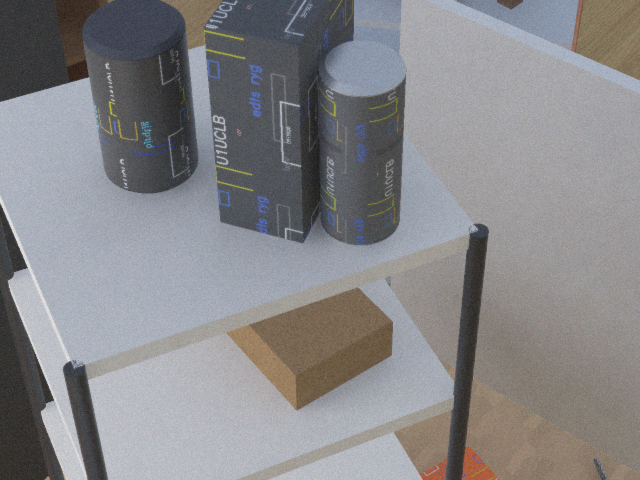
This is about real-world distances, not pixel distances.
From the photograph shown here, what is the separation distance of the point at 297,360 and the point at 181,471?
4.56 inches

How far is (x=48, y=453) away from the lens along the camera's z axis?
1290 millimetres

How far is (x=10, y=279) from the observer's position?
1123 millimetres

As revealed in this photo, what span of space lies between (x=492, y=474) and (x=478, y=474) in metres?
0.014

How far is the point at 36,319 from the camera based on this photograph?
3.582ft

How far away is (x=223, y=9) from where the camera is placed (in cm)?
81.5

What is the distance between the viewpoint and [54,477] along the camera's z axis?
1.318m

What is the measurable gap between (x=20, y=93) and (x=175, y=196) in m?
0.779

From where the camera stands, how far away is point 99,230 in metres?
0.915

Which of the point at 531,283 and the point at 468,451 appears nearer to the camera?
the point at 468,451

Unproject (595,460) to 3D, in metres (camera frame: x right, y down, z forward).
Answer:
(0.286, 0.229, 1.418)

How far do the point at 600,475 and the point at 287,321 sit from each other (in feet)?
1.707

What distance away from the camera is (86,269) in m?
0.889

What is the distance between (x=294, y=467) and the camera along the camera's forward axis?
1003 millimetres

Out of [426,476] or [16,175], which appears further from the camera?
[426,476]

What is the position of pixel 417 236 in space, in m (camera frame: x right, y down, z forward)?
(0.065, -0.002, 0.908)

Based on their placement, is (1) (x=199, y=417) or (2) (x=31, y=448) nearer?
(1) (x=199, y=417)
